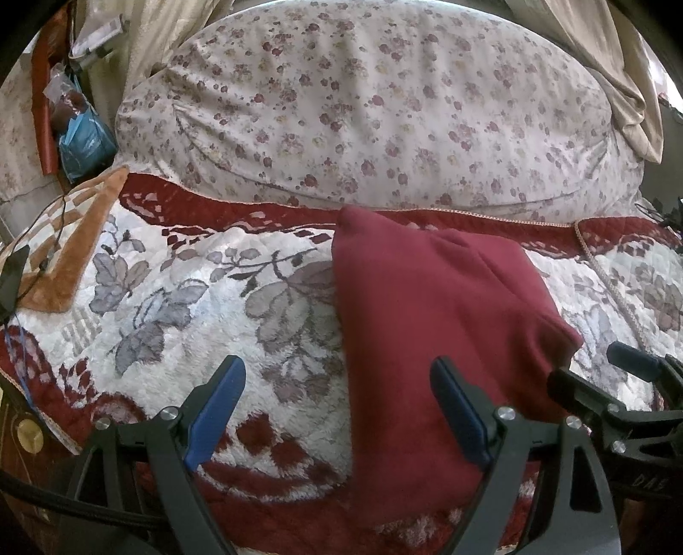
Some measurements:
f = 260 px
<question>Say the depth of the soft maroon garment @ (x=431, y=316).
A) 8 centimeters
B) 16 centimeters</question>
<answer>B</answer>
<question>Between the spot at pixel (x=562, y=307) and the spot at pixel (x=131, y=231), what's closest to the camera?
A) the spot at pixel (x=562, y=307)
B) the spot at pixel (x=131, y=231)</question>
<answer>A</answer>
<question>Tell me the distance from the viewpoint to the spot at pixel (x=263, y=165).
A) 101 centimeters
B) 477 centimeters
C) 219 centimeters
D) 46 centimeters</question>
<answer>D</answer>
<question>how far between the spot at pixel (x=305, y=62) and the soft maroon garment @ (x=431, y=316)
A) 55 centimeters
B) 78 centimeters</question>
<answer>A</answer>
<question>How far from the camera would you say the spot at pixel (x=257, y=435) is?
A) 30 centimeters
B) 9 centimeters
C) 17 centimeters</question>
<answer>C</answer>
